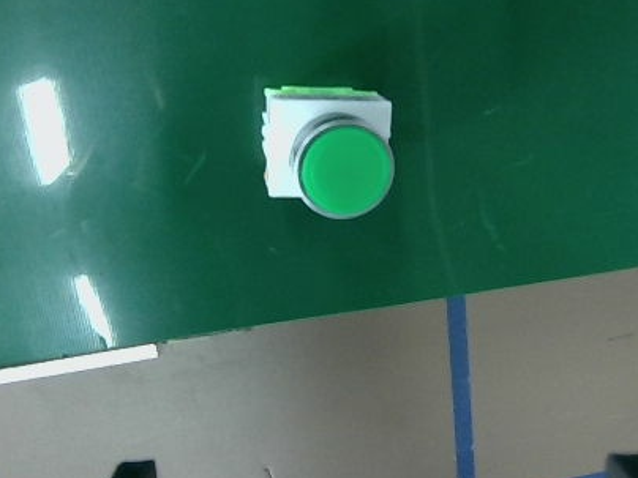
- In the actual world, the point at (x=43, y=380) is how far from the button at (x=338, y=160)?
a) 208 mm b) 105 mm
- a
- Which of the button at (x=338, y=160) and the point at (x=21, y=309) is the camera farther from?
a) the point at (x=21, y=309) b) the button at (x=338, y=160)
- a
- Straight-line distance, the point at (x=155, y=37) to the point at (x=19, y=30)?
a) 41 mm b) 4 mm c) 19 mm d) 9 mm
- a
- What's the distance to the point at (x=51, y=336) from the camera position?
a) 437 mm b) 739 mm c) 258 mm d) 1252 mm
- c
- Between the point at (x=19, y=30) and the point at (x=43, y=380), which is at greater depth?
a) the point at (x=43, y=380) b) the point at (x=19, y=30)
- a
